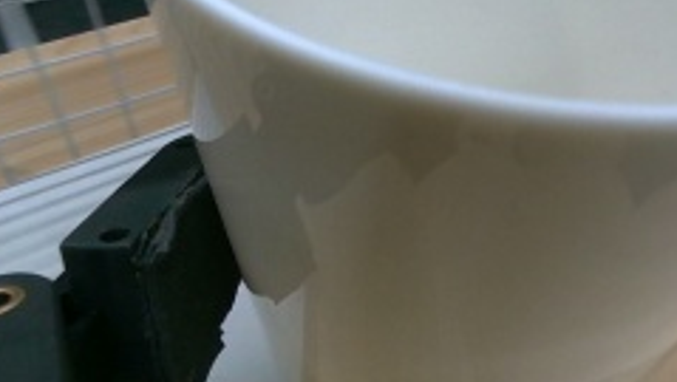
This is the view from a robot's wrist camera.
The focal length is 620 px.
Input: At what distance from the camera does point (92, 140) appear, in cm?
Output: Point (92, 140) sits about 30.5 centimetres away.
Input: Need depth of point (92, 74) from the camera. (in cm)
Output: Roughly 34.4 centimetres from the viewpoint.
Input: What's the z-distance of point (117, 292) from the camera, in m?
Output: 0.076 metres.
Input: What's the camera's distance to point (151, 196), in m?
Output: The camera is 0.084 metres from point (151, 196).
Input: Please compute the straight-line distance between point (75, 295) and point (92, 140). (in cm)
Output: ~24.5 centimetres
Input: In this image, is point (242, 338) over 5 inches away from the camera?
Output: Yep
